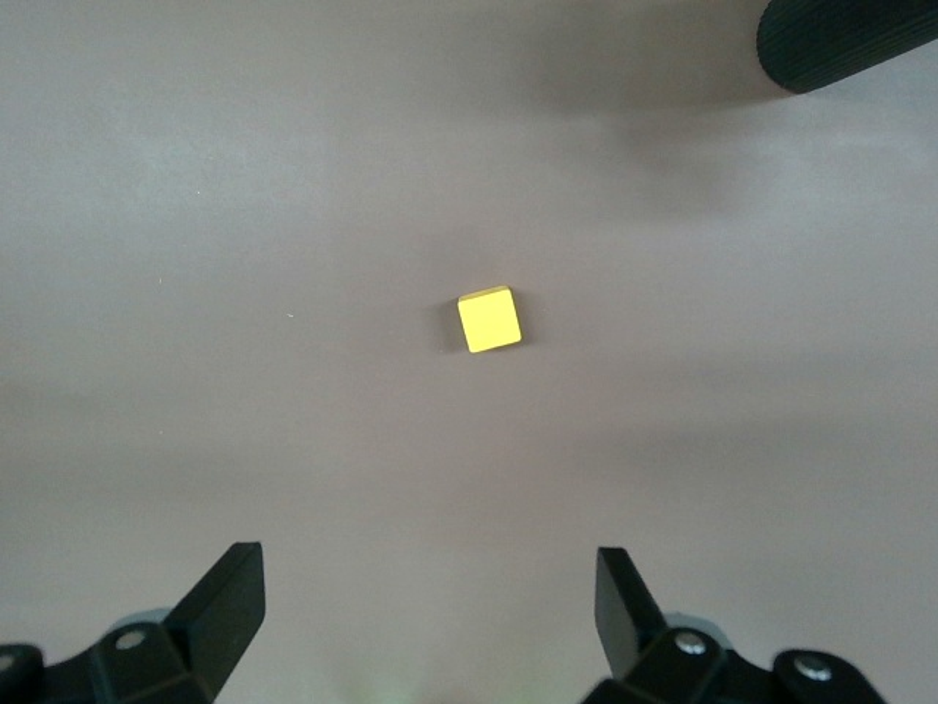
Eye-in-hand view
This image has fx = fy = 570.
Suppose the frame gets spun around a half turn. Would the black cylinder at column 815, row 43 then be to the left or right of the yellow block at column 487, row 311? left
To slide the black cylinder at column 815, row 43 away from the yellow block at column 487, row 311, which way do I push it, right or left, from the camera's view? right
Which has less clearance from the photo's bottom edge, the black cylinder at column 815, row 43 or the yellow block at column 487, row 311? the yellow block
